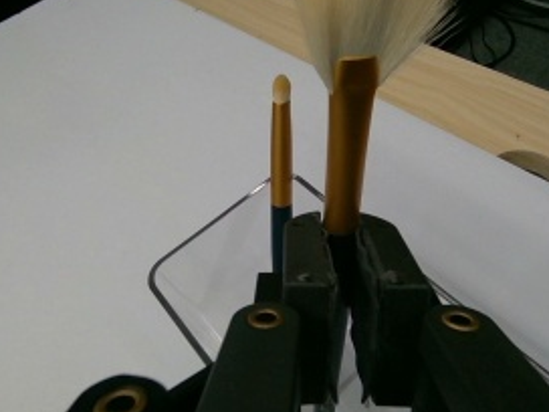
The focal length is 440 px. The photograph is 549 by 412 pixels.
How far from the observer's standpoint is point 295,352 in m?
0.06

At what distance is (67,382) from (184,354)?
2.55 inches

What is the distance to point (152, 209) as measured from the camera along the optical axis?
298 millimetres

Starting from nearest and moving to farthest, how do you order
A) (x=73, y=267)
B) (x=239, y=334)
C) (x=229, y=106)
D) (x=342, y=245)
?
(x=239, y=334) → (x=342, y=245) → (x=73, y=267) → (x=229, y=106)

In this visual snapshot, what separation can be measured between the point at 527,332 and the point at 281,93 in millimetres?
166

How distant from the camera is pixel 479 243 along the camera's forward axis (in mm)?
237

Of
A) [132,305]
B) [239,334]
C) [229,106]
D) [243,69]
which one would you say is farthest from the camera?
[243,69]

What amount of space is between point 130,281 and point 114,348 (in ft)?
0.13

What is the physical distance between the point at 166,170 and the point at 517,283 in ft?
0.77

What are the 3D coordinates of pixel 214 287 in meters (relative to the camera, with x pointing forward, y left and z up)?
(0.160, 0.021, -0.030)

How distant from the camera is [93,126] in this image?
1.210 feet

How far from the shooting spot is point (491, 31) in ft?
4.82

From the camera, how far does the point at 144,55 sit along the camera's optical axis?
0.42 meters

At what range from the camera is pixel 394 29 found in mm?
75

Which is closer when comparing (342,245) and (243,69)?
(342,245)

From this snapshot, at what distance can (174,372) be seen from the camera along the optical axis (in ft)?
0.73

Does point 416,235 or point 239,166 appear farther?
point 239,166

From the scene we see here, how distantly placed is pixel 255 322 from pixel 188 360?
172 mm

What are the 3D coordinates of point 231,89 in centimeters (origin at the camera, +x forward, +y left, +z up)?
(36.2, 3.5, 9.4)

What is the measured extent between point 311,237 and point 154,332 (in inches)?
6.94

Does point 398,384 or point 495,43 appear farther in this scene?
point 495,43

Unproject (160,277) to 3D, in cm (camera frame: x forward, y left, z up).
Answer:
(14.1, 3.6, -2.3)

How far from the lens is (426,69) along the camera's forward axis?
36.5 cm
